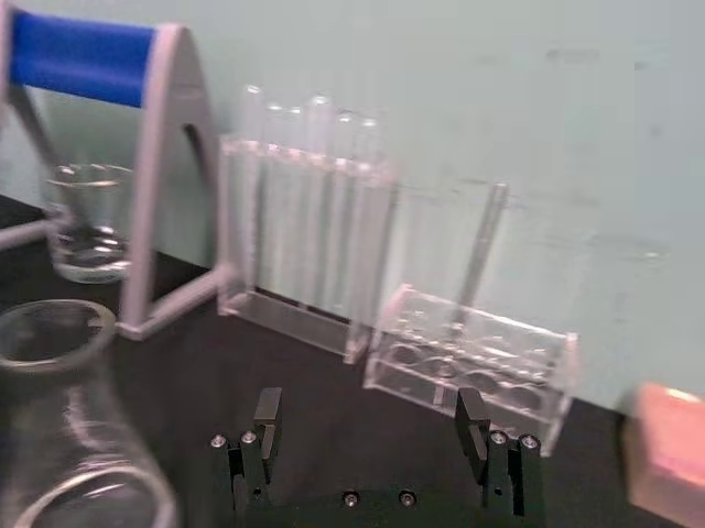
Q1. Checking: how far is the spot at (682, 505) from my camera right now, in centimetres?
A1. 28.9 cm

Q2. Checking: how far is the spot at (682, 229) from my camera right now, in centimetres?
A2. 32.1 cm

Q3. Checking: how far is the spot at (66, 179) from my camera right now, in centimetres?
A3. 47.5 cm

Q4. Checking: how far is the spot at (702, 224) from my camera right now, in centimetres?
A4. 31.5 cm

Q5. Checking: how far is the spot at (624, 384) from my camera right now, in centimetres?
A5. 37.9 cm

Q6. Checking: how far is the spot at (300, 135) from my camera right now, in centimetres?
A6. 37.6 cm

